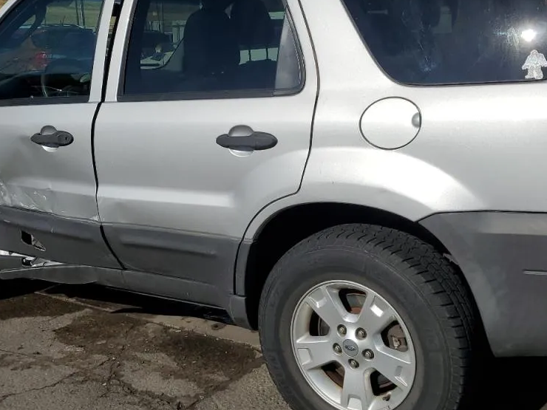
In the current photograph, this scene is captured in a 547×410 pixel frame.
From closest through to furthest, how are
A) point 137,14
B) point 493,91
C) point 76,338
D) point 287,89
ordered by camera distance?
1. point 493,91
2. point 287,89
3. point 137,14
4. point 76,338

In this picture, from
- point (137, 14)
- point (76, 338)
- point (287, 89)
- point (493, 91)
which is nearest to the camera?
point (493, 91)

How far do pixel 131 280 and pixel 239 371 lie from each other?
2.16ft

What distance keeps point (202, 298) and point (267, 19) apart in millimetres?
1198

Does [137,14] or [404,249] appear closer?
[404,249]

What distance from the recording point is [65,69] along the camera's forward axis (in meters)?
3.83

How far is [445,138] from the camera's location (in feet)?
8.48

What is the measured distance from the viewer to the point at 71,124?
3.64 meters

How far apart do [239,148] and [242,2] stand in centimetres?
66

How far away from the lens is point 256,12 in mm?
3222

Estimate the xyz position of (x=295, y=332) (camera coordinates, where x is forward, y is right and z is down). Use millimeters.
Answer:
(3006, 82, 481)

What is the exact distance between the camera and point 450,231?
2.61m

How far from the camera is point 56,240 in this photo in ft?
12.7

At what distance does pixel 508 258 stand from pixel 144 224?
1611mm

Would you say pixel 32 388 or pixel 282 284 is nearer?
pixel 282 284

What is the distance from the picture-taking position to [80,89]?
369 cm

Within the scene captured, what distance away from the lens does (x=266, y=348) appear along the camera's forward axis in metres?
3.10

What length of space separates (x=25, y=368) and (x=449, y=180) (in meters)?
2.35

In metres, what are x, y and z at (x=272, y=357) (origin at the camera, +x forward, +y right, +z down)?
(3.09, 0.00, 0.59)

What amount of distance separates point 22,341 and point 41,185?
91cm

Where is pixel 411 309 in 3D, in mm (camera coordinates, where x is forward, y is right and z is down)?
(2675, 463, 352)

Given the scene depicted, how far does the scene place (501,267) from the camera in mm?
2559
